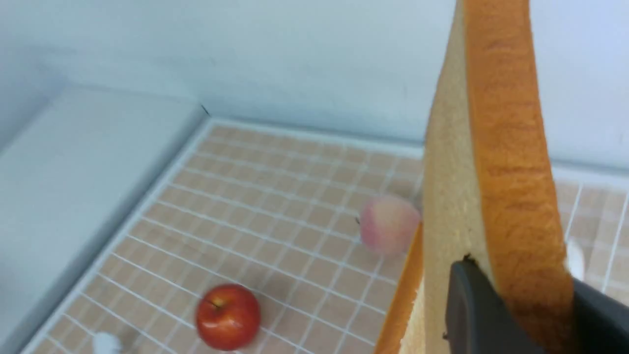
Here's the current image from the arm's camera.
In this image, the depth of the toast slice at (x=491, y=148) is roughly 8.9 centimetres.
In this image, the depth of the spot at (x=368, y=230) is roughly 50.5 centimetres.
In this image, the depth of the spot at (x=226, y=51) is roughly 67.2 centimetres.
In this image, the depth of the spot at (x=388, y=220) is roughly 49.9 centimetres.
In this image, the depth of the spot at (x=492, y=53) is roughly 9.6 centimetres.
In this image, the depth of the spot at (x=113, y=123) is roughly 88.1 centimetres.
